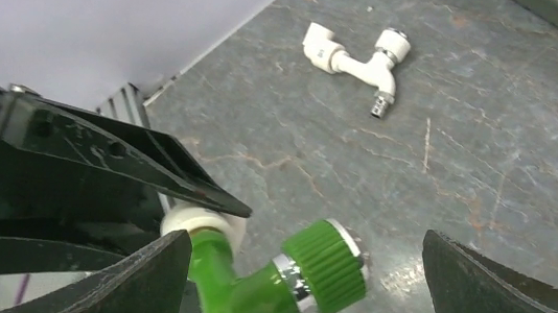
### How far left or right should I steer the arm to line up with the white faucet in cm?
The TCP must translate sideways to align with the white faucet, by 2.6 cm to the right.

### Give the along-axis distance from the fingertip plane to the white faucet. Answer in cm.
Along the tool axis, the white faucet sits beyond the tool tip by 37.3 cm.

